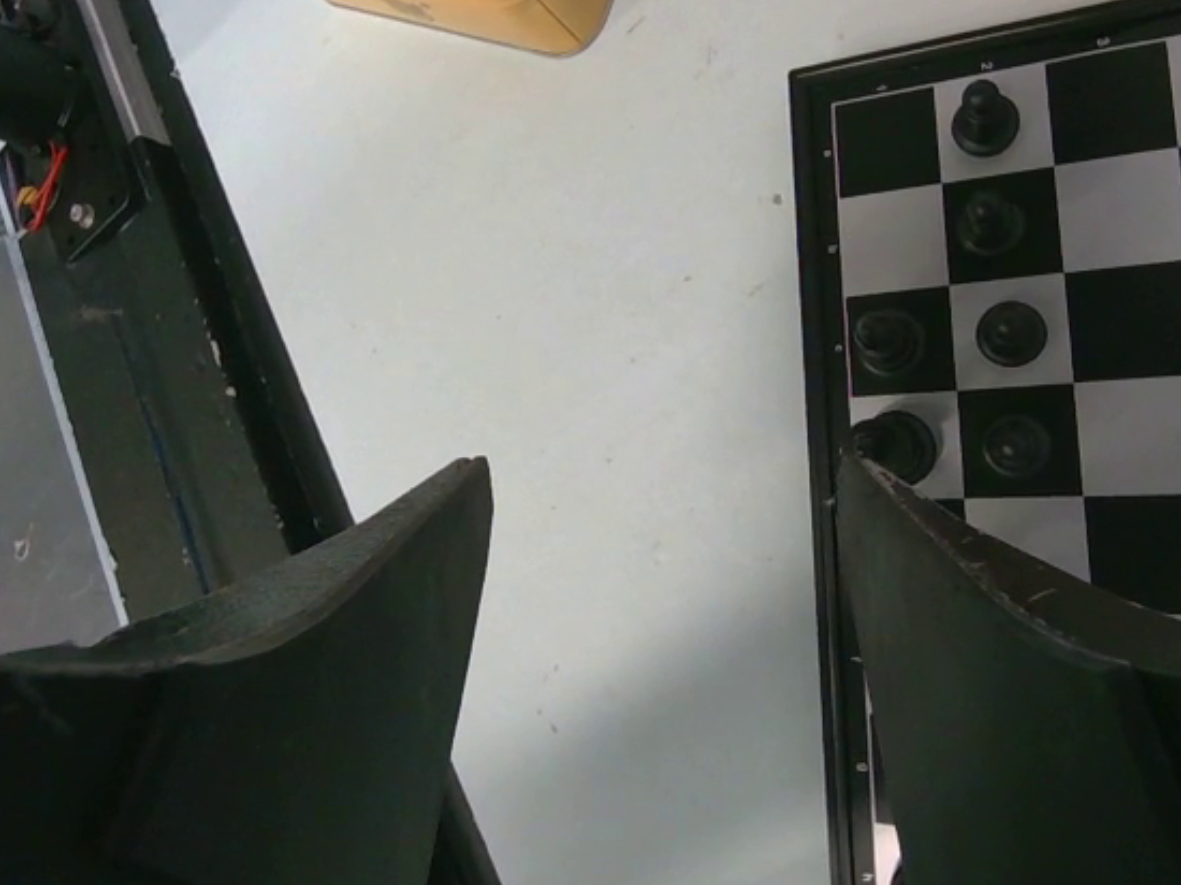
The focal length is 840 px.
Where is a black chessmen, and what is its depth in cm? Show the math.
Pixel: (986, 123)
Opposite edges: (959, 146), (1008, 97)
Span in the image = √((1008 − 959)² + (146 − 97)²) = 69 px
Real span ≈ 2.1 cm
Depth = focal length × real span ÷ span in the image = 840 × 2.1 ÷ 69 = 25.6 cm
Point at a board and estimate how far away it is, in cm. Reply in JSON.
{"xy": [1171, 172], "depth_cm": 25.7}
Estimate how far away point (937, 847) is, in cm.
9.6
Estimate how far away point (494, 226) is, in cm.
38.2
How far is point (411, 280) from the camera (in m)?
0.398
